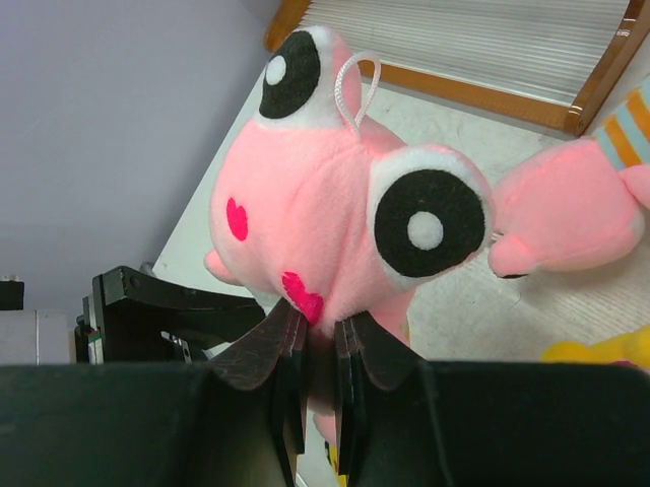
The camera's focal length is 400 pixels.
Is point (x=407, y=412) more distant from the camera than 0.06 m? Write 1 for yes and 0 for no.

0

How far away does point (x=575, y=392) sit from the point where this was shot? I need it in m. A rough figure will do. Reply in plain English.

The depth of point (x=575, y=392) is 0.03 m.

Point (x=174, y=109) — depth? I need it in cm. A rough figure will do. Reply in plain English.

The camera is separated from point (x=174, y=109) by 64 cm.

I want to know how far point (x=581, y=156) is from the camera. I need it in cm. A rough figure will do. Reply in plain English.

Measured from the camera, point (x=581, y=156) is 28 cm away.

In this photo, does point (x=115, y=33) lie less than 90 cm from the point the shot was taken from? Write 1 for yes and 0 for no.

1

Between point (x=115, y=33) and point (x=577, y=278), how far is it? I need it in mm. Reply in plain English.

As the crow flies, point (x=577, y=278) to point (x=115, y=33) is 624 mm.

